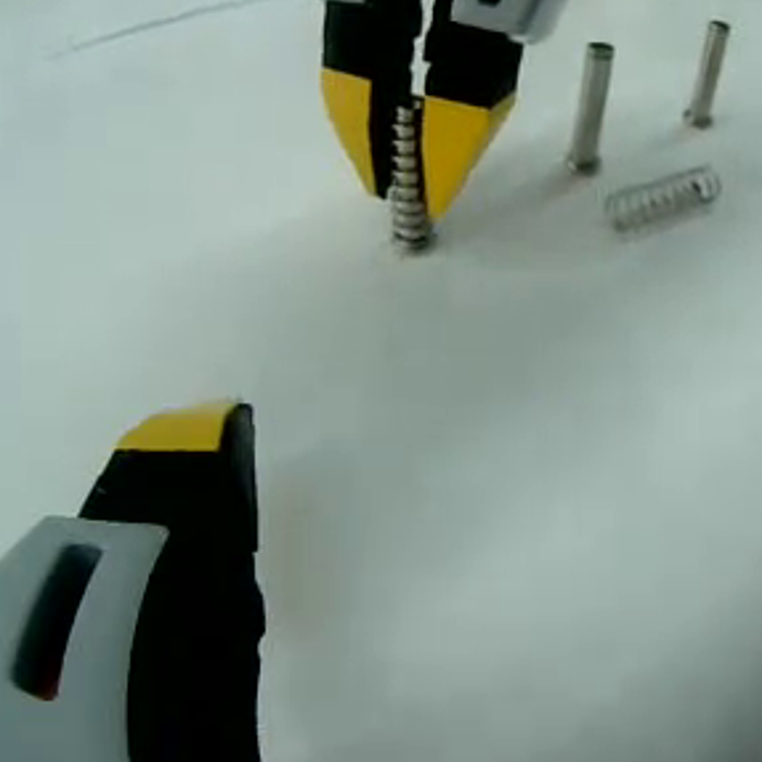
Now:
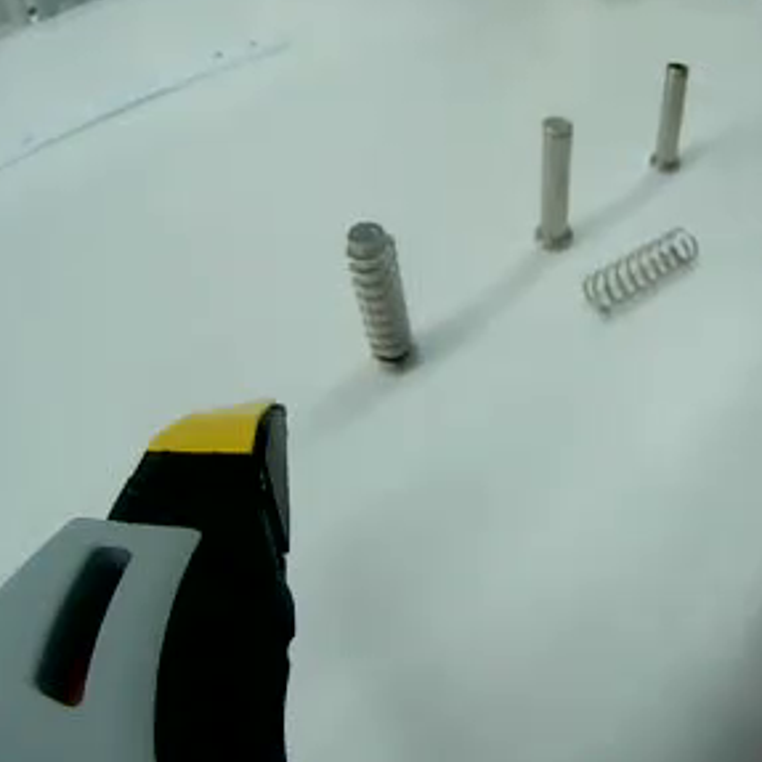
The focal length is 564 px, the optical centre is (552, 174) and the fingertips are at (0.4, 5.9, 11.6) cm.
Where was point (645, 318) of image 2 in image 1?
[662, 245]
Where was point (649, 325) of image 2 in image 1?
[664, 249]
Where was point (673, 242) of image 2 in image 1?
[696, 179]
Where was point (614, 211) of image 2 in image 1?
[643, 150]
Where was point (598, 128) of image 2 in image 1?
[636, 87]
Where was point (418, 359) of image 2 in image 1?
[437, 244]
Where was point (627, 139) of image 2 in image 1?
[664, 94]
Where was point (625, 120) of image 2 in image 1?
[662, 85]
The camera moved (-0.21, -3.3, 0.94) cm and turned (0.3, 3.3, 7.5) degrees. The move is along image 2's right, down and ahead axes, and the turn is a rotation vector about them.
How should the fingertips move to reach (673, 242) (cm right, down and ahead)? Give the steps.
Same point in image 1: (696, 179)
Lens distortion: small
Without the rotation = (696, 179) rotated by (-0.3, -3.3, -7.5) degrees = (662, 165)
Shift in y = 165 - 242 = -77 px
Pixels from centre = 165 - 174 = -9 px
Depth = (focal length * move down - pixels from centre * move ahead) / shift = (564 * (-3.3) - (-9) * 0.94) / (-77) = (-1861.2 - (-8.46)) / (-77) = -1852.74 / (-77) = 24.1 cm
Right of the camera = (x - centre x) * depth / focal length = (673 - 552) * 24.1 / 564 = 5.2 cm
Down from the camera = (y - centre y) * depth / focal length = (242 - 174) * 24.1 / 564 = 2.9 cm
From the fingertips = (right, down, depth) - fingertips = (5.2, 2.9, 24.1) - (0.4, 5.9, 11.6) = (4.8, -3.0, 12.5) cm
Would the fingertips close on that exact spot? no
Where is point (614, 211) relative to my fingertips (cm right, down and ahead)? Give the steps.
Same point in image 1: (643, 150)
Lens distortion: small
Without the rotation = (643, 150) rotated by (-0.3, -3.3, -7.5) degrees = (606, 144)
Shift in y = 144 - 211 = -67 px
Pixels from centre = 144 - 174 = -30 px
Depth = (focal length * move down - pixels from centre * move ahead) / shift = (564 * (-3.3) - (-30) * 0.94) / (-67) = (-1861.2 - (-28.2)) / (-67) = -1833 / (-67) = 27.4 cm
Right of the camera = (x - centre x) * depth / focal length = (614 - 552) * 27.4 / 564 = 3.0 cm
Down from the camera = (y - centre y) * depth / focal length = (211 - 174) * 27.4 / 564 = 1.8 cm
From the fingertips = (right, down, depth) - fingertips = (3.0, 1.8, 27.4) - (0.4, 5.9, 11.6) = (2.6, -4.1, 15.8) cm
Would the fingertips close on that exact spot? no
